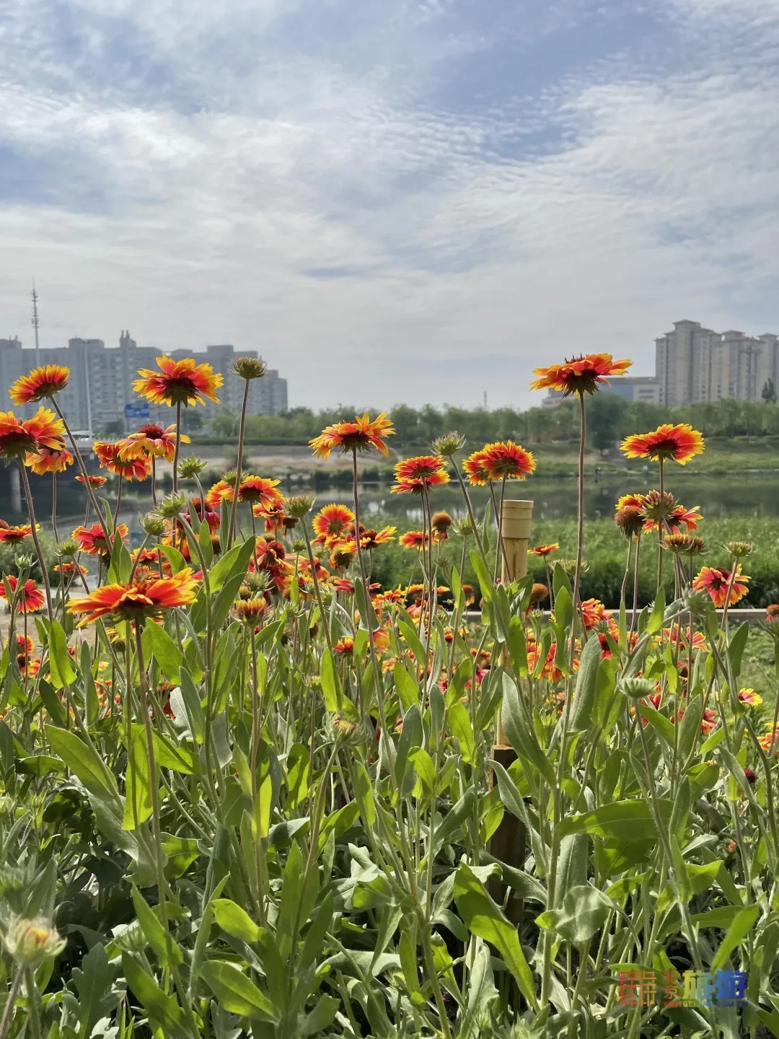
How far does the camera sit from the orange and yellow flower seen at <136, 599>? Give it in cm. Round it. 61cm or so.
Farther one, the bamboo stake seen at <502, 750> or the green leaf seen at <493, 928>? Farther: the bamboo stake
Compared with point <663, 449>, is point <513, 845> closer to the camera? yes
Find the distance between the green leaf seen at <493, 928> and the orange and yellow flower seen at <136, 599>. Give it in cm. Round it. The distance is about 30cm.
